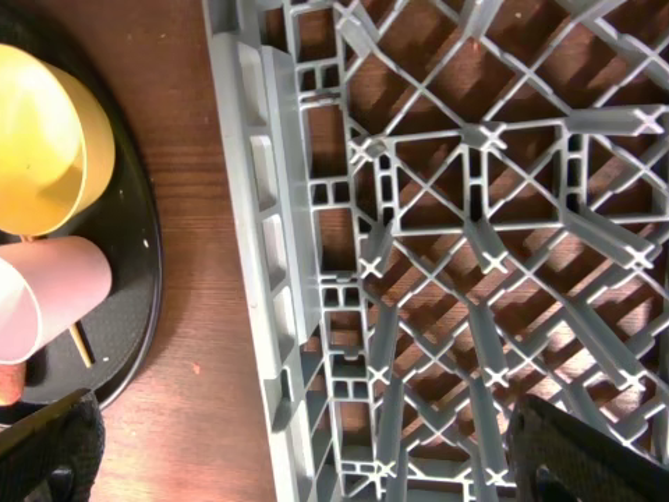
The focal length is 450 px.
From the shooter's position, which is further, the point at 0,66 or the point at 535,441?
the point at 0,66

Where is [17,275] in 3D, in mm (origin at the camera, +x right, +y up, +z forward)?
(-191, -15, 256)

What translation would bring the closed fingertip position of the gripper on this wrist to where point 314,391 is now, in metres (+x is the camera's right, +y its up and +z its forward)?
(-0.006, -0.059, 0.209)

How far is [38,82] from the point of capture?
11.96 inches

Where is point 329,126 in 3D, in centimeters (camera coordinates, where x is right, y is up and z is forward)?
(-0.4, 7.7, 28.1)

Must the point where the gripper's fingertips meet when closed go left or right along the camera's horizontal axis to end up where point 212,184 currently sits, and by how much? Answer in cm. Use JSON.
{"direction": "left", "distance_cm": 7.8}

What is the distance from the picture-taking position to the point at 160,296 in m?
0.329

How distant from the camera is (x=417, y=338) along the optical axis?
0.953 feet

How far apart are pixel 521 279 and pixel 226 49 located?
19.7 centimetres

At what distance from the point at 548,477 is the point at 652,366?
248 mm

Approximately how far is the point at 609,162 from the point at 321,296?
0.593 ft

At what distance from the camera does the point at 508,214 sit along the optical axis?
0.271 m

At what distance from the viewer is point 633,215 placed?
25.7cm

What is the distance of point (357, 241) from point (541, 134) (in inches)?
4.67

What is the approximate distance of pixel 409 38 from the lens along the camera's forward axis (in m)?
0.261

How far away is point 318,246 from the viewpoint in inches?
11.66

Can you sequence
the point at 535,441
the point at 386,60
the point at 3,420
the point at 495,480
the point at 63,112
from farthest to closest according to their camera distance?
the point at 3,420 → the point at 63,112 → the point at 386,60 → the point at 495,480 → the point at 535,441

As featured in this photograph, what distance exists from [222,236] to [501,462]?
0.218 meters

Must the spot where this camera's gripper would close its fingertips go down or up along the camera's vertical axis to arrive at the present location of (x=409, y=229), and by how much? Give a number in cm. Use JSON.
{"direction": "up", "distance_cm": 4.8}

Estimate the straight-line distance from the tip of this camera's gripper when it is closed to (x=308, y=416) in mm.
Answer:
201

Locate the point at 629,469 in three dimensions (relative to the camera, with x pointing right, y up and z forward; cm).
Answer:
(4.1, -3.1, 6.7)

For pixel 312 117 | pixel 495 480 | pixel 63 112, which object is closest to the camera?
pixel 495 480

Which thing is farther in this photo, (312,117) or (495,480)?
(312,117)

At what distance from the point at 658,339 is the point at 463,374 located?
0.111 m

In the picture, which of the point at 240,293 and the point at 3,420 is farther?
the point at 3,420

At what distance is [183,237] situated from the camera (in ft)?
1.070

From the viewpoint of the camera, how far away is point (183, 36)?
0.945ft
